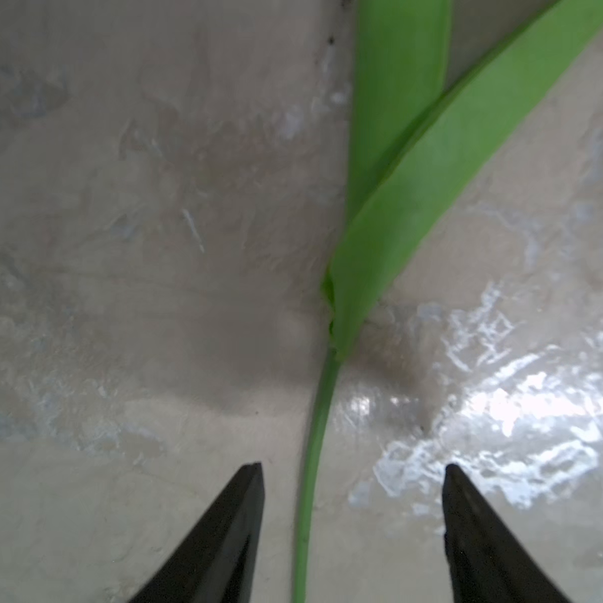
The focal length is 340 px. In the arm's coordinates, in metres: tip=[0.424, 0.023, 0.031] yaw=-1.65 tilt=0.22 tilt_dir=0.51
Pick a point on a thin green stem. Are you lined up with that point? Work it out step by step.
Thin green stem: pixel (329, 373)
Going straight down, the gripper lands at: (352, 442)
Error right in the picture ≈ -0.007 m
Error up in the picture ≈ 0.025 m
Picture right, in the arm's axes = (cos(yaw), sin(yaw)) = (cos(-1.65), sin(-1.65)) = (-0.079, -0.997)
Picture up, in the arm's axes = (-sin(yaw), cos(yaw)) = (0.997, -0.079)
Move = error right · picture right + error up · picture up = -0.007 · (-0.079, -0.997) + 0.025 · (0.997, -0.079) = (0.025, 0.005) m
Target = tip + move = (0.424, 0.023) + (0.025, 0.005) = (0.449, 0.028) m
Distance to move = √(0.025² + 0.005²) = 0.025 m
Lined up (within 0.02 m)? 0.025 ≥ 0.02, so no
